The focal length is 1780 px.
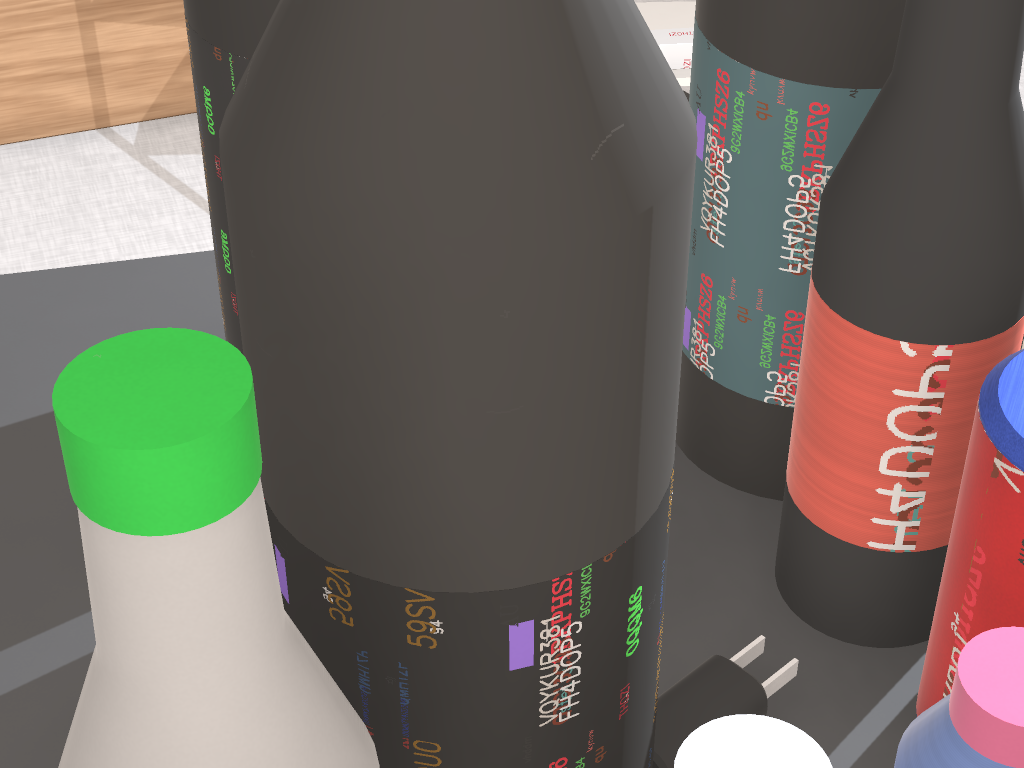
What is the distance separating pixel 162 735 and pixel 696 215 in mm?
310

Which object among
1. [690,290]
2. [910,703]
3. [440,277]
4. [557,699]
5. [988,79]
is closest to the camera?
[440,277]

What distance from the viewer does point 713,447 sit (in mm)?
597

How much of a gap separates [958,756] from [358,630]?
13.9cm

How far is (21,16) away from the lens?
2.449 metres

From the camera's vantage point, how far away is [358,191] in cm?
29.6

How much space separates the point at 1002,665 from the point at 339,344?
0.173 m

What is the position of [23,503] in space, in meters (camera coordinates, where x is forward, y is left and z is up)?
(0.595, 0.163, -0.040)

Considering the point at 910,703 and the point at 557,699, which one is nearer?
the point at 557,699

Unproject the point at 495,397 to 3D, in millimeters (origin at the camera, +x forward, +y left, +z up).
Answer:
(314, 3, -2)

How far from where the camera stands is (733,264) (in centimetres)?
55.0

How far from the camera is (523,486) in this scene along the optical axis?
328 millimetres

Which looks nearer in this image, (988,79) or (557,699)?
(557,699)

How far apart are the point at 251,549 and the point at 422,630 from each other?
75mm

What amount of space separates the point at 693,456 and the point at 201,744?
33.7 centimetres

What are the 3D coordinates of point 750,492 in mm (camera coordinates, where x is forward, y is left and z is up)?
(598, -80, -36)

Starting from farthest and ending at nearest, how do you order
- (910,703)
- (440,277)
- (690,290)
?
1. (690,290)
2. (910,703)
3. (440,277)

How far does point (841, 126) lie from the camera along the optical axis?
50.6cm

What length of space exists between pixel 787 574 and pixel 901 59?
17.4 cm

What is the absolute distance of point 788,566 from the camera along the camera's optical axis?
0.549 metres

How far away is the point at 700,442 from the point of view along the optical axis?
60.2 centimetres

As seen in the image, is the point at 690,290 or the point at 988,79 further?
the point at 690,290

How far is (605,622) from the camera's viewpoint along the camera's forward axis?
1.189 feet
